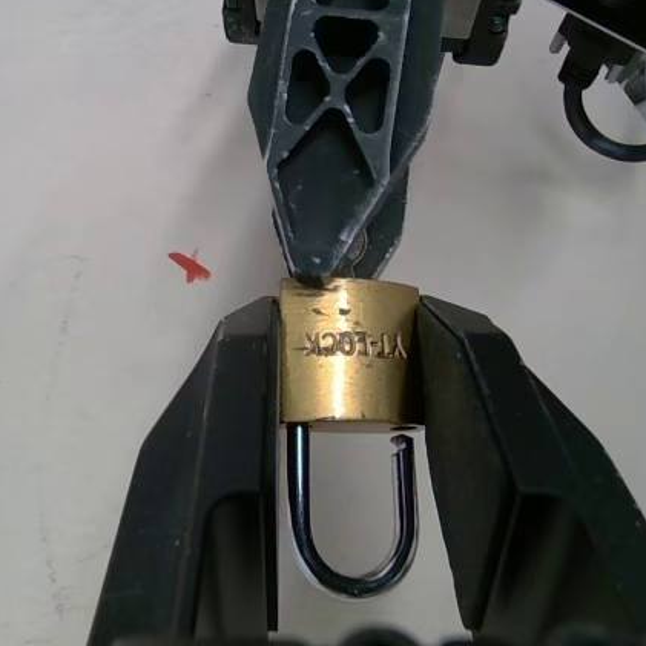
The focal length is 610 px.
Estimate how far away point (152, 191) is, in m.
0.208
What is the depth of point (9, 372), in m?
0.177
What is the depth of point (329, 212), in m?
0.094
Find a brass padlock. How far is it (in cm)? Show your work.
Location: (347, 330)
Edges: (350, 279), (352, 430)
Size in the image = √((352 - 350)² + (430 - 279)²) = 151 px
Actual size ≈ 2.3 cm
Distance = focal length × actual size / size in the image = 610 × 2.3 / 151 = 9.3 cm
